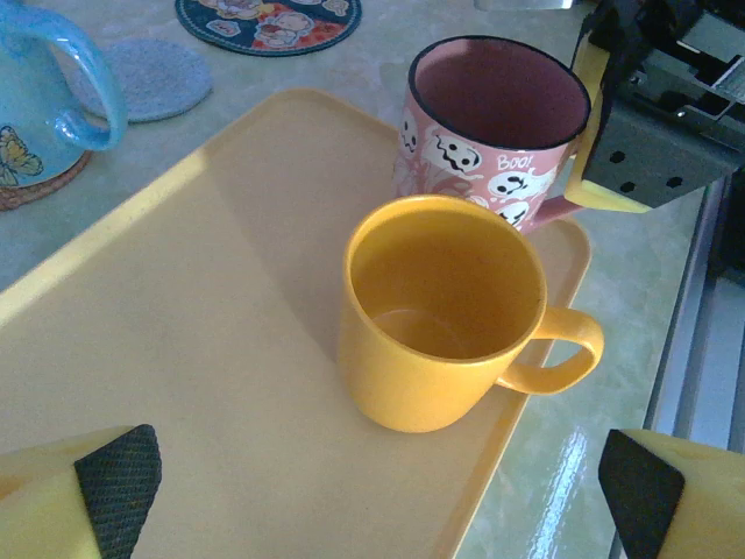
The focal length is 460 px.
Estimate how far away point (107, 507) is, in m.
0.080
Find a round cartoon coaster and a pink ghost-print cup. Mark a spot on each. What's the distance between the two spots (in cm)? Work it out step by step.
Round cartoon coaster: pixel (260, 28), depth ~ 43.2 cm
Pink ghost-print cup: pixel (495, 111), depth ~ 25.3 cm
Gap in the image plane ~ 22.8 cm
Depth gap = 43.2 - 25.3 = 17.9 cm
Straight-line distance = sqrt(gap in the image plane**2 + depth gap**2) = sqrt(22.8**2 + 17.9**2) = 29.0 cm
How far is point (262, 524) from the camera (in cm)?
21.0
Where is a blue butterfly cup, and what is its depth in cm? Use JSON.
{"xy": [44, 128], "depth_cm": 27.6}
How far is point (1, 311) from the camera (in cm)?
24.8
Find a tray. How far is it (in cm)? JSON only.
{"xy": [182, 319], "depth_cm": 26.2}
